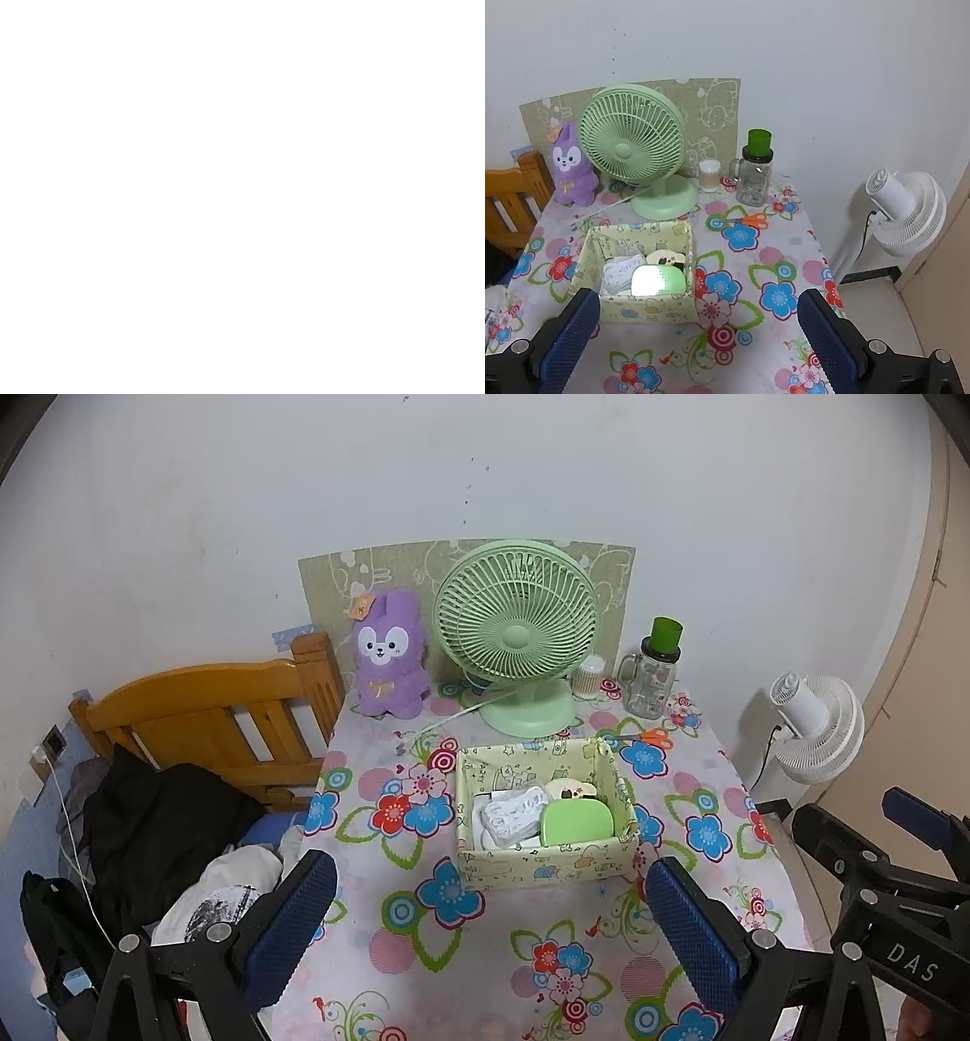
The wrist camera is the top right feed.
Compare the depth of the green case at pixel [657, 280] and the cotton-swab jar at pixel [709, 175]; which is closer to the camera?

green case

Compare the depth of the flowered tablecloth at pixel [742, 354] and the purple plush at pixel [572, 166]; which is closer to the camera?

flowered tablecloth

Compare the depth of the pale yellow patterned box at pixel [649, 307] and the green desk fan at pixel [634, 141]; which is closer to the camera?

pale yellow patterned box

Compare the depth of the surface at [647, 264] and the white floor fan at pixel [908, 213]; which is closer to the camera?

surface at [647, 264]

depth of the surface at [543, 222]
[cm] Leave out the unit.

57.2

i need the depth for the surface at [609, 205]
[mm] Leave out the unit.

637

